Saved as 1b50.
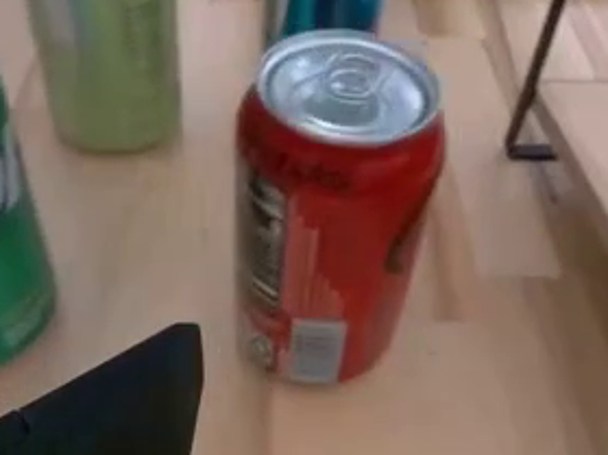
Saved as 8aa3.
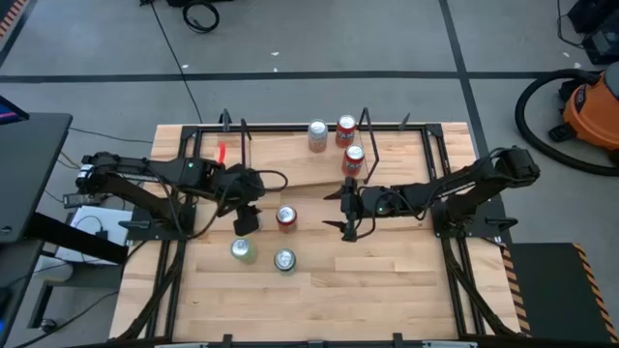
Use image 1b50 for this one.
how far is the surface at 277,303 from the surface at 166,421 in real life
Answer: It comes to 147 millimetres.
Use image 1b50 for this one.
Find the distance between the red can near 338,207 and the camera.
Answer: Looks like 200 millimetres.
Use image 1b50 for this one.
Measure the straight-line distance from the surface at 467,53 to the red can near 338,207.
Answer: ~286 millimetres
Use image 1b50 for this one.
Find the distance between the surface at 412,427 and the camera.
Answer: Approximately 266 millimetres.
